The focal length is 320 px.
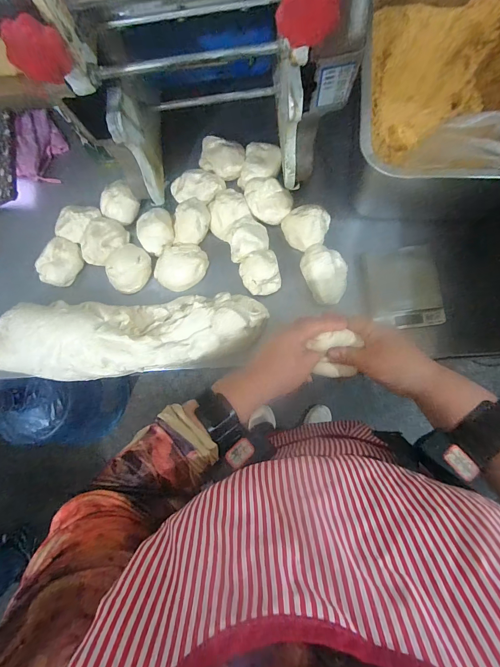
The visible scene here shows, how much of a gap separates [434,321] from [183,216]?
415 millimetres

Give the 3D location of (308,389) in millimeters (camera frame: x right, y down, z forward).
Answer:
(231, 220, 1301)

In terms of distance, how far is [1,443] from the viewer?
940 mm

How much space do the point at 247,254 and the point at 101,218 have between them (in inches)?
10.22

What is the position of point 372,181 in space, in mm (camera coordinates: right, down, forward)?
(185, -232, 491)

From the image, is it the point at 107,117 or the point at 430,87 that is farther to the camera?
the point at 430,87

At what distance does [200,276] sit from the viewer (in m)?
0.52

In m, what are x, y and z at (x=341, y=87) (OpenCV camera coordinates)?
(0.095, -0.258, 0.337)

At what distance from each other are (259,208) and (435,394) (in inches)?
13.96

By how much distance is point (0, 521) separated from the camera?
103.7 cm

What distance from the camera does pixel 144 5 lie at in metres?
0.29

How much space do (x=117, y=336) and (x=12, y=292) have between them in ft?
0.83

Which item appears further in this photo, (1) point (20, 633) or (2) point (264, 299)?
(2) point (264, 299)

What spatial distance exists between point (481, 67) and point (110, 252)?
61.0cm

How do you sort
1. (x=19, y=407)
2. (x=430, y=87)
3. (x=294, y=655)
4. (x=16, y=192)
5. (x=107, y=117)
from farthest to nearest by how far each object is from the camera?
1. (x=19, y=407)
2. (x=16, y=192)
3. (x=430, y=87)
4. (x=107, y=117)
5. (x=294, y=655)

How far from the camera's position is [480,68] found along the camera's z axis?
457 millimetres

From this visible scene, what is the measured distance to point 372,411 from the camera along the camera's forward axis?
1.23m

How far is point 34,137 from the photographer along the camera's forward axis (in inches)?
22.73

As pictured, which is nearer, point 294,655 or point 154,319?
point 294,655

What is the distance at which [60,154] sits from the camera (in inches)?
23.34

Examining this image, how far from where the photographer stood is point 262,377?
1.185ft

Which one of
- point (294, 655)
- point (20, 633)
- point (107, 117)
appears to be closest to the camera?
point (294, 655)

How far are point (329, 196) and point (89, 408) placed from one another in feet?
3.26
